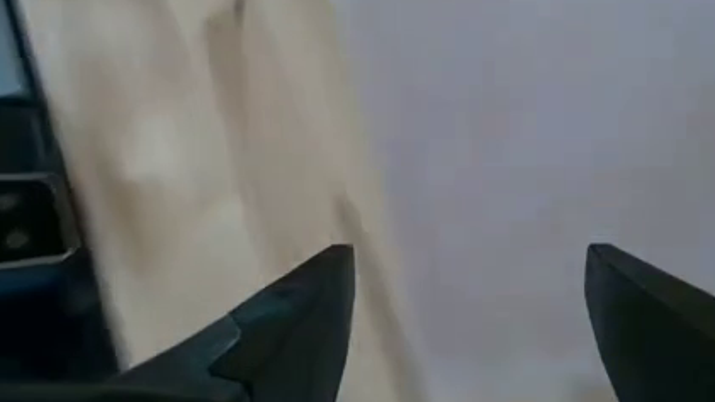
Input: Is the surface at (357,238) nearer than 30 cm to the camera or not? Return a boolean.
Output: true
Input: Estimate how far from the lens the surface at (391,27) is.
Output: ~19 cm
Input: Which sits closer to the camera, the surface at (547,246) or the surface at (34,95), in this frame?
Output: the surface at (547,246)
